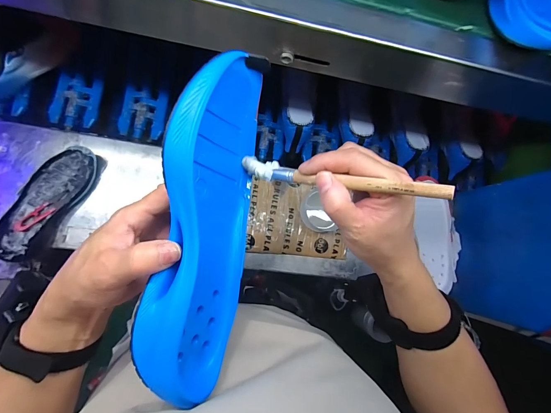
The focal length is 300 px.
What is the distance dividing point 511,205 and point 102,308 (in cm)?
73.3

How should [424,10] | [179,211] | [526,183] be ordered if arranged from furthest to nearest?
[526,183] → [424,10] → [179,211]

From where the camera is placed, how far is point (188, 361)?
0.798ft

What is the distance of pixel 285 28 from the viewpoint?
2.267 feet

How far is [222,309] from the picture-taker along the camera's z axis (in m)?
0.27

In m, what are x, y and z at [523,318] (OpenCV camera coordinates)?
(0.495, 0.224, 0.568)

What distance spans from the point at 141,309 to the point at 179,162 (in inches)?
4.40

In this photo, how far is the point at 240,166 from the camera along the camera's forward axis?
11.51 inches

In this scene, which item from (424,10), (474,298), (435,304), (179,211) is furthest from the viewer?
(474,298)

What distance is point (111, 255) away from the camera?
0.23m

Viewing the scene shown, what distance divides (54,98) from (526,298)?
42.49 inches

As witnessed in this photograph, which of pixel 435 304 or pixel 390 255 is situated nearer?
pixel 390 255

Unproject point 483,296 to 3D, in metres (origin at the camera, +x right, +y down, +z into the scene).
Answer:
(0.471, 0.203, 0.649)

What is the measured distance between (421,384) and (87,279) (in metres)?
0.34

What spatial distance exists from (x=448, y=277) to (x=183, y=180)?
662 mm

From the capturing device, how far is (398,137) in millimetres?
711

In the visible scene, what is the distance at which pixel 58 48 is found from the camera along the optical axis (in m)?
0.67

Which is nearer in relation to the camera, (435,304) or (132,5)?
(435,304)

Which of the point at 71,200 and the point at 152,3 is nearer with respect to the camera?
the point at 71,200

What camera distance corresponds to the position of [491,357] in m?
1.08

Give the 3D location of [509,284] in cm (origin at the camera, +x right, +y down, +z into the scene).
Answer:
(48.5, 16.2, 59.1)

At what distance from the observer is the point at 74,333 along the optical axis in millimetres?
272

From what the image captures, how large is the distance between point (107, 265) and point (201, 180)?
94 millimetres
